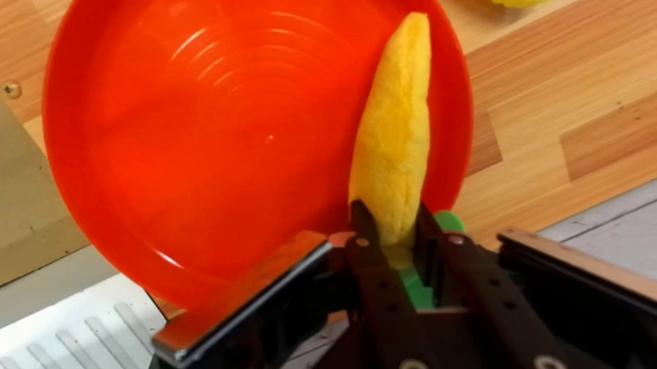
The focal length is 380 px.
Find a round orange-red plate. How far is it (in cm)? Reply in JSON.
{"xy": [216, 154], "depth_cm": 19.0}
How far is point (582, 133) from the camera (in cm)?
20.4
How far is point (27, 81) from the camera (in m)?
0.172
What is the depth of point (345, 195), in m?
0.201
